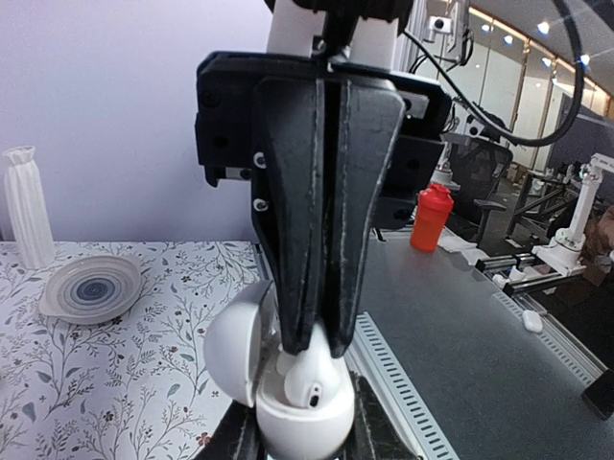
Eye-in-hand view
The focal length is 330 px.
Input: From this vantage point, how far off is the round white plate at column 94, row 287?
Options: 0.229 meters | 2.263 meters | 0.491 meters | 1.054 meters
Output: 0.491 meters
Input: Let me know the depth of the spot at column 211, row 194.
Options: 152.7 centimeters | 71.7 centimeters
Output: 71.7 centimeters
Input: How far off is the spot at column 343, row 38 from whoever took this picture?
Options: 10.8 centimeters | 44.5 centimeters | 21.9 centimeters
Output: 10.8 centimeters
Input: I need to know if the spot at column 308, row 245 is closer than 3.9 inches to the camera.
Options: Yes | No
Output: Yes
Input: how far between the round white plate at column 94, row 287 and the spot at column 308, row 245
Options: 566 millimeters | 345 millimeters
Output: 566 millimeters
